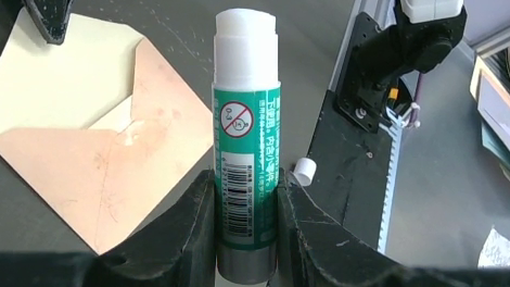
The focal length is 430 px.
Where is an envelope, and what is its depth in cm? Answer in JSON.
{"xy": [90, 115], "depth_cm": 32.7}
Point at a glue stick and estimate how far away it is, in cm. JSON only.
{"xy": [246, 85], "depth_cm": 11.4}
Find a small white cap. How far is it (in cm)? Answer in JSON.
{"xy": [305, 169], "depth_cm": 42.0}
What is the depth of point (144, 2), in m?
0.400
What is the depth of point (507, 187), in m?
0.692
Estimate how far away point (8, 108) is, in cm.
29.4
